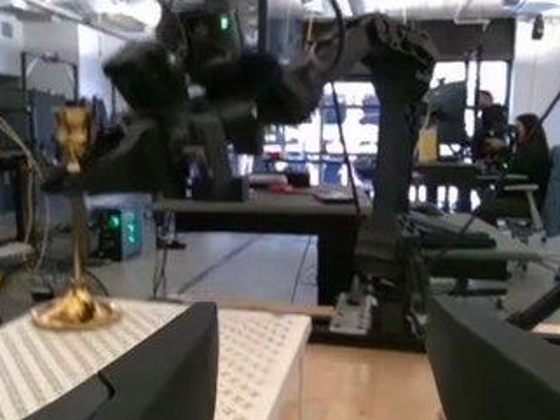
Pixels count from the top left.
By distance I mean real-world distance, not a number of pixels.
What's the length of the vector from the point at (114, 337) to the point at (81, 349)? -> approximately 2.9 centimetres
What's the length of the vector from the point at (28, 33) to the point at (117, 337)? -> approximately 563.7 centimetres
What's the length of the vector from the point at (494, 351) to the point at (234, 79)? -> approximately 45.0 centimetres
